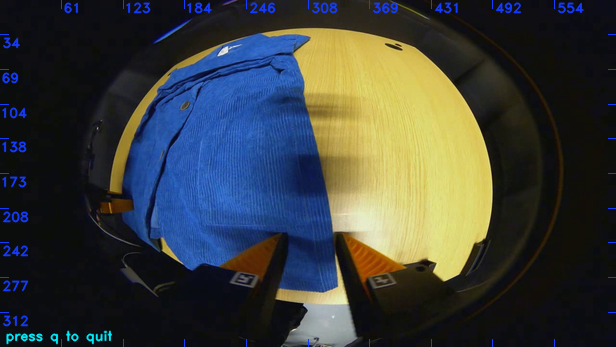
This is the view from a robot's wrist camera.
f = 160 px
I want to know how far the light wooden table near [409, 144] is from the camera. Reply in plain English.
I'd say 0.151 m.
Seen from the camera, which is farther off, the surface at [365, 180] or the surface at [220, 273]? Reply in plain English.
The surface at [365, 180] is farther.
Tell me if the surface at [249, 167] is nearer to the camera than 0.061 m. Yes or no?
No
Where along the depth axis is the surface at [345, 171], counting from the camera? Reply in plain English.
The depth is 0.149 m.
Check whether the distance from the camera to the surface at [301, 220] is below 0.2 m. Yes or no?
Yes
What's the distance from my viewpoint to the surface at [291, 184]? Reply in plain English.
Its depth is about 0.144 m.
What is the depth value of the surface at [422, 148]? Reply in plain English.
Looks like 0.149 m.
